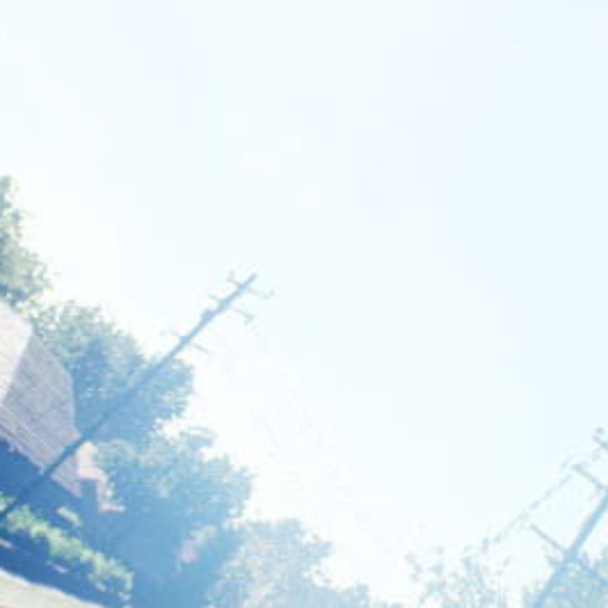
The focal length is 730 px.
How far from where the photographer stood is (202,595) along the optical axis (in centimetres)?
6337

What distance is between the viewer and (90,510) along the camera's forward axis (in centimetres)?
7173

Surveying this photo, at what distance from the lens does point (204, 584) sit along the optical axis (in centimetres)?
6262

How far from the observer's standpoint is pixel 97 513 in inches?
2841

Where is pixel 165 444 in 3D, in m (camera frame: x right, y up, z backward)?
(-11.89, -13.16, -67.85)

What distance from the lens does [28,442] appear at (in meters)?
32.0

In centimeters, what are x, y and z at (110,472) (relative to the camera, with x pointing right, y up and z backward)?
(-1565, -1461, -6379)

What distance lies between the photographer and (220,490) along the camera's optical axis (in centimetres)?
6725

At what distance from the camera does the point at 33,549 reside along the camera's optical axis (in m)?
31.6

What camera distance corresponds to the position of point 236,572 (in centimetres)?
7091

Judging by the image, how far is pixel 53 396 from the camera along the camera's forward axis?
36993 mm

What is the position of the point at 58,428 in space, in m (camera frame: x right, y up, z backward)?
(-11.23, -6.21, -36.57)
